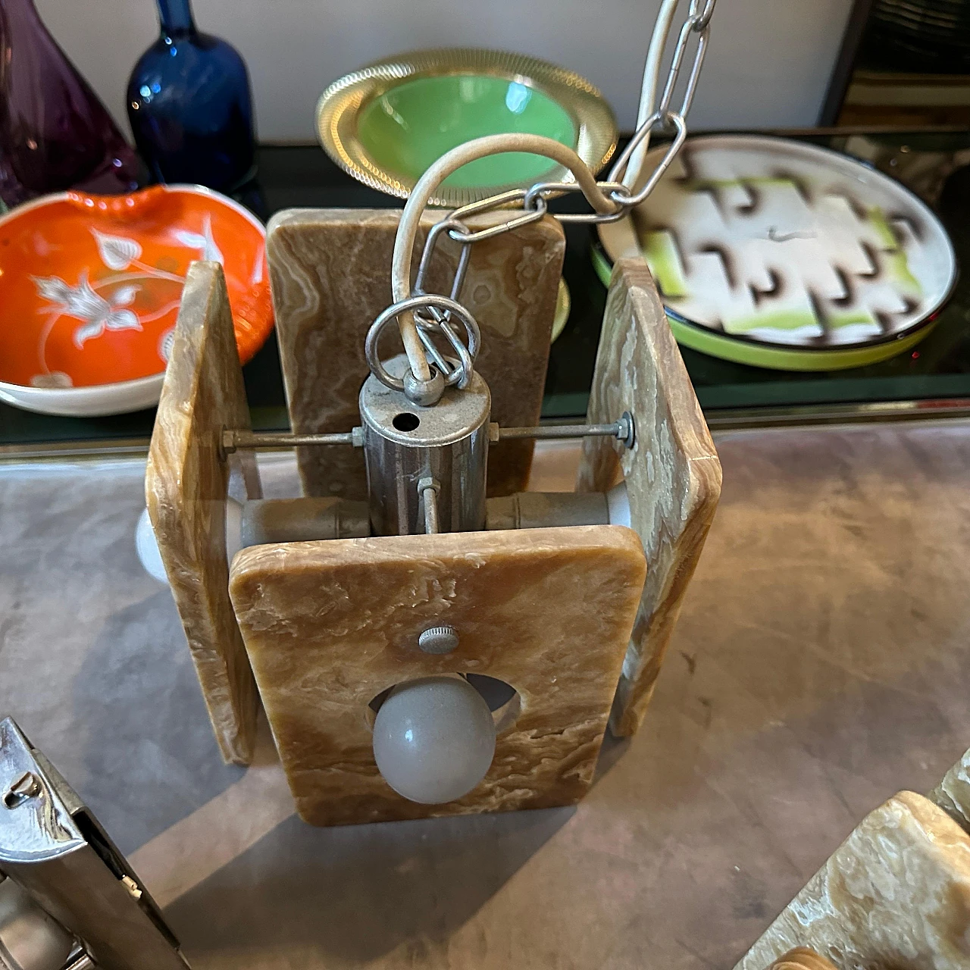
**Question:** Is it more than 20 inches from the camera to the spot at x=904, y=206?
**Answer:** Yes.

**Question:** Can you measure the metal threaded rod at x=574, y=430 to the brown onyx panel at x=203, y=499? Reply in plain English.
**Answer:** The distance separating the metal threaded rod at x=574, y=430 and the brown onyx panel at x=203, y=499 is roughly 6.2 inches.

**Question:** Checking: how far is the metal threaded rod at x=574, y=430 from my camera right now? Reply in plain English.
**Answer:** In camera coordinates, the metal threaded rod at x=574, y=430 has a depth of 21.9 inches.

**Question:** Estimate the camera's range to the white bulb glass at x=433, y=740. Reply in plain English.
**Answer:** Measured from the camera, the white bulb glass at x=433, y=740 is 18.9 inches away.

